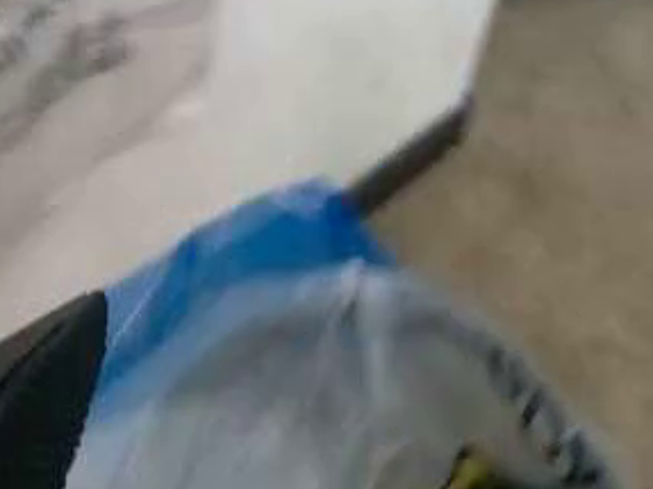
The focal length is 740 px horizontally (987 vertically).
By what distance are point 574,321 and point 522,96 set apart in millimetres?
267

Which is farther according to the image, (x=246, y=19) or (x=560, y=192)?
(x=560, y=192)

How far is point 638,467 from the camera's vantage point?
2.363 ft

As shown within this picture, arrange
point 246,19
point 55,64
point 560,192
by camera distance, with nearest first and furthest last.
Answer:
point 55,64
point 246,19
point 560,192

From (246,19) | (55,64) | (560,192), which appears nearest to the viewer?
(55,64)

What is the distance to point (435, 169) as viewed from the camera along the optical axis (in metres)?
0.874

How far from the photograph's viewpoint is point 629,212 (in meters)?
0.897

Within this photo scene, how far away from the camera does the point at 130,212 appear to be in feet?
1.755

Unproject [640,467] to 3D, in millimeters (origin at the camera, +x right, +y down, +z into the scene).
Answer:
(313, 167, 721)

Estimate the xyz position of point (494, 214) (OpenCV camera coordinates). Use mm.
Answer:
(195, -25, 856)

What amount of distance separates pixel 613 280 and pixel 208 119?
1.690 feet

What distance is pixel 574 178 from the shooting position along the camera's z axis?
90.8 centimetres

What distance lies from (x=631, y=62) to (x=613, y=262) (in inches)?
11.89

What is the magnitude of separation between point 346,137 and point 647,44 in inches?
23.18

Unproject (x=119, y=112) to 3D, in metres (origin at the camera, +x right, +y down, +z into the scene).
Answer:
(-0.131, -0.062, 0.474)

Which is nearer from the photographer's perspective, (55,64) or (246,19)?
(55,64)

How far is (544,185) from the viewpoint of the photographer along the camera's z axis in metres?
0.893

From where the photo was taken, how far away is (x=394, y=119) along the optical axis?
767 millimetres

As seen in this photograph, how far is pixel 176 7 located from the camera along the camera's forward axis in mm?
462

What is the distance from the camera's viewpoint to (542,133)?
0.939 meters

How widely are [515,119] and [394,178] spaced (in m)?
0.210

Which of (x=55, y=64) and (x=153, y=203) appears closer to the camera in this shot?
(x=55, y=64)

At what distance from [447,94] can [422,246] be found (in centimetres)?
13.1
